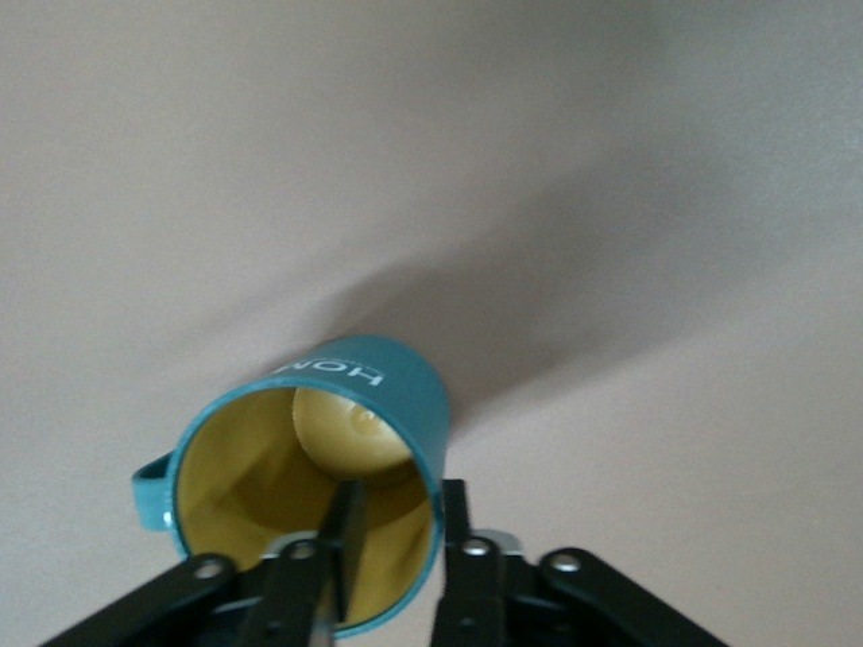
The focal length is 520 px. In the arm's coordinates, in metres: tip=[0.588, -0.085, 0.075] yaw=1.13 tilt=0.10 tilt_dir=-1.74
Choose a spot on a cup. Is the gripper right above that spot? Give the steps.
Cup: at (391, 384)
Going straight down, the gripper lands at: (425, 430)
Offset right in the picture ≈ -0.004 m
Offset up in the picture ≈ 0.040 m
Picture right, in the arm's axes = (cos(yaw), sin(yaw)) = (cos(1.13), sin(1.13)) = (0.427, 0.904)
Picture up, in the arm's axes = (-sin(yaw), cos(yaw)) = (-0.904, 0.427)
Move = offset right × picture right + offset up × picture up = -0.004 × (0.427, 0.904) + 0.040 × (-0.904, 0.427) = (-0.038, 0.013) m
New position = tip + move = (0.588, -0.085) + (-0.038, 0.013) = (0.550, -0.072) m
Length of the move = √((-0.038)² + 0.013²) = 0.040 m
Lined up (within 0.02 m)? 0.040 ≥ 0.02, so no
